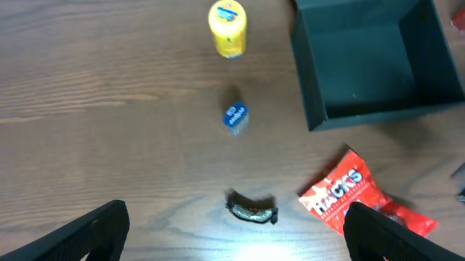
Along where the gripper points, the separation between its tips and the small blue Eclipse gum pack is 0.234 m.
